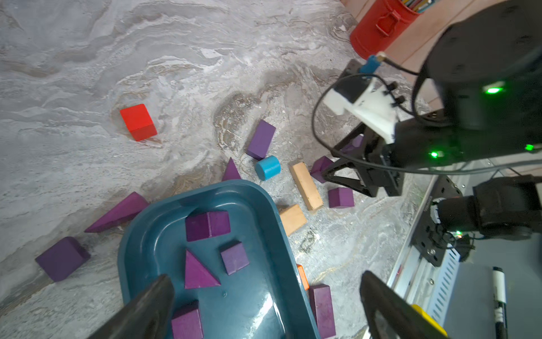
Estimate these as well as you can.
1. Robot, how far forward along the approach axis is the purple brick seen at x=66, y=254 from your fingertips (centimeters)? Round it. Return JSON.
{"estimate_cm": 8}
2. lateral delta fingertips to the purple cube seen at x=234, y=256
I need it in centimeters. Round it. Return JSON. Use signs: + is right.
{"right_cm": -4}
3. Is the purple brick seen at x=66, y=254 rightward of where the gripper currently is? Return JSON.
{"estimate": false}
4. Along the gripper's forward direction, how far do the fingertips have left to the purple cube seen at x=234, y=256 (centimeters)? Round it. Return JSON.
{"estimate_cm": 11}
